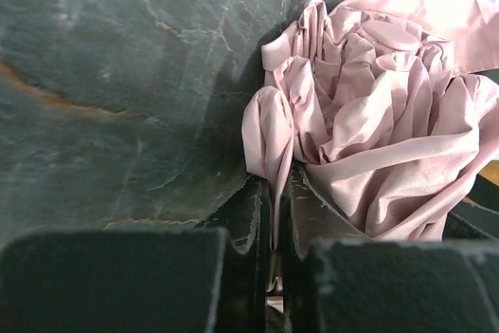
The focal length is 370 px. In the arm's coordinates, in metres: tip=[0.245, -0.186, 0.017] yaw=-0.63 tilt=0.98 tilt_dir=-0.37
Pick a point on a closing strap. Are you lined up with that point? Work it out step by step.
Closing strap: at (497, 216)
Where the gripper would land if it went straight down: (276, 167)
Gap right in the picture ≈ 0.050 m
Gap up in the picture ≈ -0.025 m
Picture right, in the arm's axes = (cos(yaw), sin(yaw)) = (cos(-0.63), sin(-0.63)) = (0.808, -0.589)
Picture up, in the arm's axes = (-sin(yaw), cos(yaw)) = (0.589, 0.808)
Move = gap right × picture right + gap up × picture up = 0.050 × (0.808, -0.589) + (-0.025) × (0.589, 0.808) = (0.026, -0.050) m
Target = tip + move = (0.245, -0.186) + (0.026, -0.050) = (0.271, -0.236) m
Distance to move = √(0.026² + (-0.050)²) = 0.056 m
Lined up (within 0.02 m)? 0.056 ≥ 0.02, so no
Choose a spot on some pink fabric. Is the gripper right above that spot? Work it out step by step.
Pink fabric: at (373, 98)
Where the gripper would land if it went straight down: (276, 167)
Gap right in the picture ≈ 0.013 m
Gap up in the picture ≈ 0.039 m
Picture right, in the arm's axes = (cos(yaw), sin(yaw)) = (cos(-0.63), sin(-0.63)) = (0.808, -0.589)
Picture up, in the arm's axes = (-sin(yaw), cos(yaw)) = (0.589, 0.808)
Move = gap right × picture right + gap up × picture up = 0.013 × (0.808, -0.589) + 0.039 × (0.589, 0.808) = (0.033, 0.024) m
Target = tip + move = (0.245, -0.186) + (0.033, 0.024) = (0.278, -0.162) m
Distance to move = √(0.033² + 0.024²) = 0.041 m
Lined up (within 0.02 m)? 0.041 ≥ 0.02, so no
